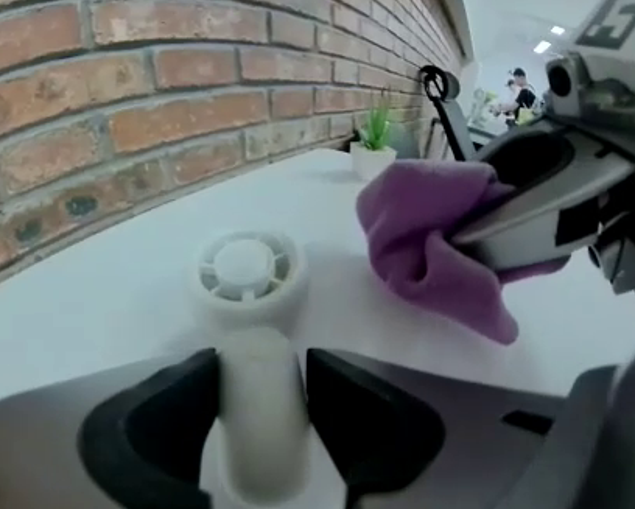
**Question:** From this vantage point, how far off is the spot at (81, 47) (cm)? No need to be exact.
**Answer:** 9 cm or so.

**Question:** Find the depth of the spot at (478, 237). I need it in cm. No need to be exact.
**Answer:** Its depth is about 10 cm.

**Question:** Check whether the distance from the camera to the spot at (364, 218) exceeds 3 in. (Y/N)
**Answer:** Y

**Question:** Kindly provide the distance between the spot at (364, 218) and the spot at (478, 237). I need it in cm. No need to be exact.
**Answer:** Just about 7 cm.

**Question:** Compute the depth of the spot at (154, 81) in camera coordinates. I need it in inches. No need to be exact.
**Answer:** About 7 in from the camera.

